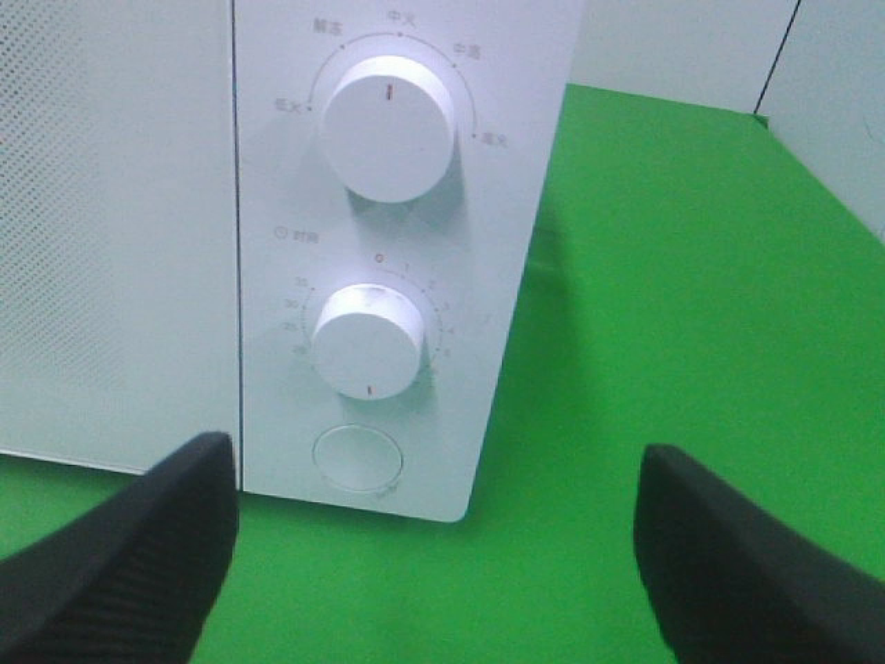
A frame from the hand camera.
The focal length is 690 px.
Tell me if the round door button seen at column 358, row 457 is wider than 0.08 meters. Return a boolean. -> false
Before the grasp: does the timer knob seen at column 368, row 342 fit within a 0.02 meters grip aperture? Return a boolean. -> false
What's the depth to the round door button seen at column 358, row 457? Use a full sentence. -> The range from the camera to the round door button seen at column 358, row 457 is 26.3 centimeters.
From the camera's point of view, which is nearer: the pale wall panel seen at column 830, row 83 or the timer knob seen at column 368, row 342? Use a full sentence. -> Of the pale wall panel seen at column 830, row 83 and the timer knob seen at column 368, row 342, the shallower in depth is the timer knob.
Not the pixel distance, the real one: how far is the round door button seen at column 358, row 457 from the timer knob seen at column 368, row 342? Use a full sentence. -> A straight line from the round door button seen at column 358, row 457 to the timer knob seen at column 368, row 342 would be 6.3 centimeters long.
